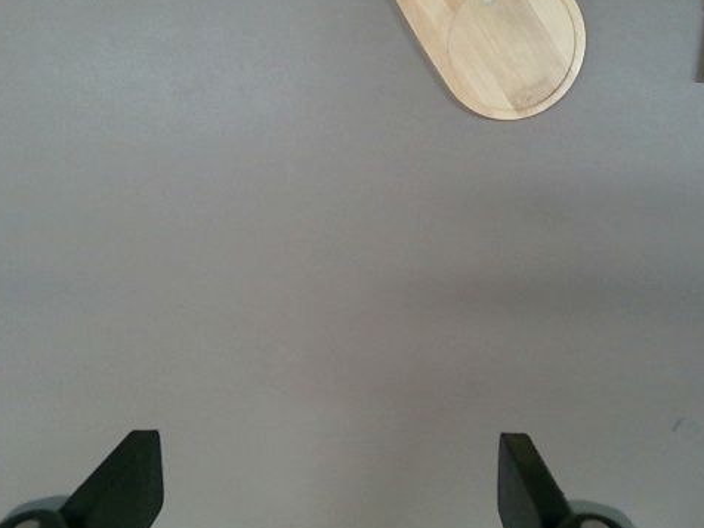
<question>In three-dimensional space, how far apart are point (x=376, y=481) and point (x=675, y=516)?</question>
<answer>34.3 centimeters</answer>
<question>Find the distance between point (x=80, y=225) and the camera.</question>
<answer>58.9 centimeters</answer>
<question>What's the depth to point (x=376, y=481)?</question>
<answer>64.6 centimeters</answer>
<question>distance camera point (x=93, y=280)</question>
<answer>60.2 centimeters</answer>
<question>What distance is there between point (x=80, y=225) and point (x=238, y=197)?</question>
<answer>16.6 centimeters</answer>
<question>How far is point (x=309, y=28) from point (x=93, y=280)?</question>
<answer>33.7 centimeters</answer>
